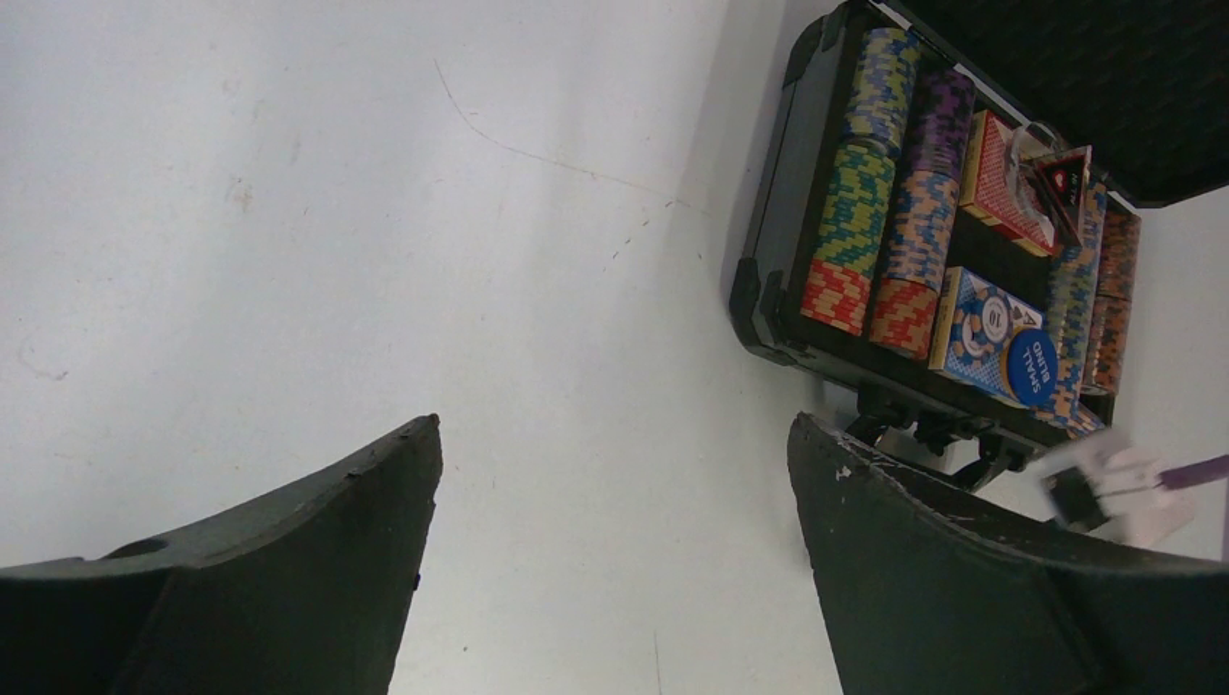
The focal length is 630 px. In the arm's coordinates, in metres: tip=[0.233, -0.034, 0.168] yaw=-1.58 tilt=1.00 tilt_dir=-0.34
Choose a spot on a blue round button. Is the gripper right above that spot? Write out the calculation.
Blue round button: pixel (1031, 358)
Spot straight below the gripper: (462, 404)
Gap right in the image ≈ 0.339 m
Gap up in the image ≈ 0.023 m
Image right, in the arm's axes = (cos(yaw), sin(yaw)) = (cos(-1.58), sin(-1.58)) = (-0.009, -1.000)
Image up, in the arm's axes = (-sin(yaw), cos(yaw)) = (1.000, -0.009)
Move = gap right × image right + gap up × image up = 0.339 × (-0.009, -1.000) + 0.023 × (1.000, -0.009) = (0.020, -0.339) m
Target = tip + move = (0.233, -0.034) + (0.020, -0.339) = (0.253, -0.373) m
Distance to move = √(0.020² + (-0.339)²) = 0.340 m
Lined up (within 0.02 m)? 0.340 ≥ 0.02, so no
